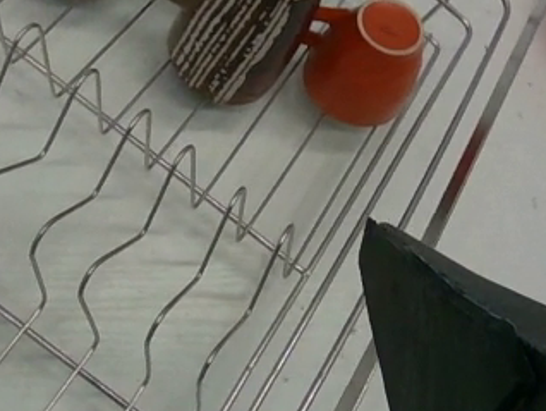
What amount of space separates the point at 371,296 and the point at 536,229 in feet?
1.155

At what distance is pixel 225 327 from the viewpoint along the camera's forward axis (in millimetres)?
359

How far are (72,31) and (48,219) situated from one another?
11.3 centimetres

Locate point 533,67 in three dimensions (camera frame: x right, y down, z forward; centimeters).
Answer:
(19.0, -10.2, 51.1)

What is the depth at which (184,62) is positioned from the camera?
1.153ft

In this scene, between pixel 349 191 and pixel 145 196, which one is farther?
pixel 349 191

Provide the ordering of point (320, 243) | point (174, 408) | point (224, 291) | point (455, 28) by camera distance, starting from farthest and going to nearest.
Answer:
point (455, 28) → point (320, 243) → point (224, 291) → point (174, 408)

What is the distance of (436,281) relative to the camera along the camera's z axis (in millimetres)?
112

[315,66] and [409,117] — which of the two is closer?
[315,66]

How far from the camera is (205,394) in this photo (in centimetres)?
34.5

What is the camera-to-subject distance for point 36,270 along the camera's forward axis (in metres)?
0.326

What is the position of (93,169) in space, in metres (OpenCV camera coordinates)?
(-0.097, -0.020, 0.354)

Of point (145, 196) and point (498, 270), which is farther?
point (498, 270)

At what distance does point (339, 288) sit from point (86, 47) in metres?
0.200

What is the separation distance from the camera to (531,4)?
53.2 cm

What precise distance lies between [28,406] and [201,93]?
7.10 inches

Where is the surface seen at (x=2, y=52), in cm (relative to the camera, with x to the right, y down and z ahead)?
(-15.0, -8.5, 35.3)

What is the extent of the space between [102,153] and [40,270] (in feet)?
0.237

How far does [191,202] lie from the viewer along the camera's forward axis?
36.9 centimetres

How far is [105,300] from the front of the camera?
13.29 inches

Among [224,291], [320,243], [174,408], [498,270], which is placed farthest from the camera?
[498,270]

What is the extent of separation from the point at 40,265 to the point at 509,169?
0.315 meters

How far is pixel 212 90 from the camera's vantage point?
35.5 cm
